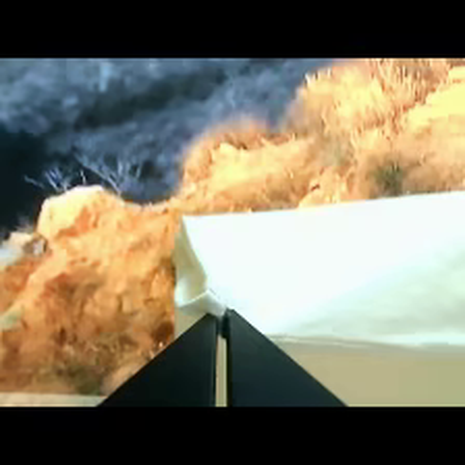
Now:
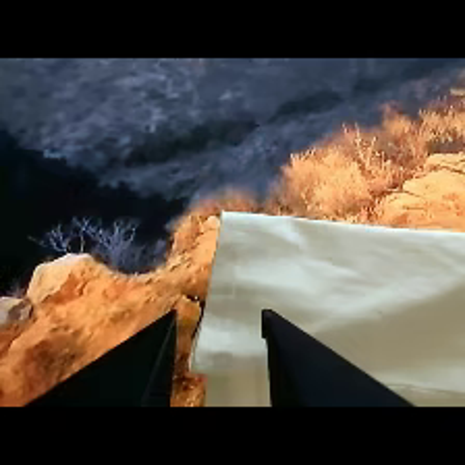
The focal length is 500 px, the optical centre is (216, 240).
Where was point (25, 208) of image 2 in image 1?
out of view
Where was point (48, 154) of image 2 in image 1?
out of view
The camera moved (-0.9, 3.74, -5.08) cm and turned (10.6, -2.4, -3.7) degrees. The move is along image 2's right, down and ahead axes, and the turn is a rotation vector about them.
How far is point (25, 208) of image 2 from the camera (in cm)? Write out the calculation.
In image 1: out of view, so can't triangulate
Estimated depth ≈ 37.5 cm
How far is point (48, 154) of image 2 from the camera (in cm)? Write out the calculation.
In image 1: out of view, so can't triangulate
Estimated depth ≈ 38.1 cm
